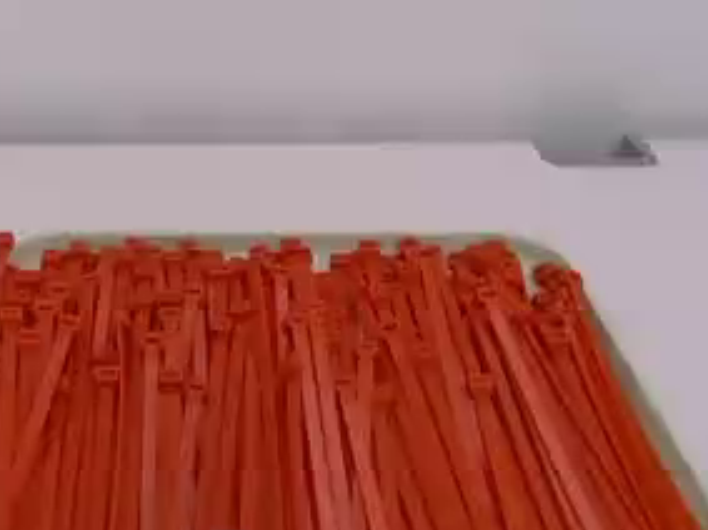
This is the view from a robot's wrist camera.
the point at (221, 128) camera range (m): 0.584
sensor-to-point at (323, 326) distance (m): 0.411
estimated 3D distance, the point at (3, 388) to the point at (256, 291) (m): 0.118
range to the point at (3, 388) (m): 0.353
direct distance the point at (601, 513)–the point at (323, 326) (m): 0.128
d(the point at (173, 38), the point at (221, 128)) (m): 0.063
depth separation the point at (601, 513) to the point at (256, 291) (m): 0.075
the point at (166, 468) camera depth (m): 0.339
